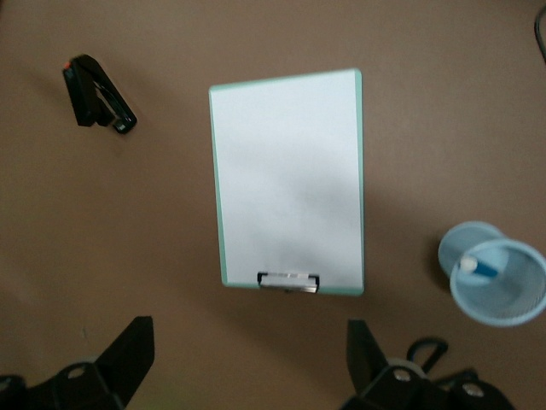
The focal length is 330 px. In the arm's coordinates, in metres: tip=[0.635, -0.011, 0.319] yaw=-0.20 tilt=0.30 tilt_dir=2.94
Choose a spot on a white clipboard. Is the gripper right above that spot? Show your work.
White clipboard: at (287, 132)
Going straight down, the gripper lands at: (332, 223)
Gap right in the image ≈ -0.065 m
Gap up in the image ≈ 0.128 m
Image right, in the arm's axes = (cos(yaw), sin(yaw)) = (cos(-0.20), sin(-0.20)) = (0.980, -0.199)
Image up, in the arm's axes = (-sin(yaw), cos(yaw)) = (0.199, 0.980)
Move = gap right × image right + gap up × image up = -0.065 × (0.980, -0.199) + 0.128 × (0.199, 0.980) = (-0.038, 0.138) m
Goal = tip + move = (0.635, -0.011) + (-0.038, 0.138) = (0.597, 0.127) m
Distance to move = √((-0.038)² + 0.138²) = 0.143 m
Lined up (within 0.02 m)? 0.143 ≥ 0.02, so no
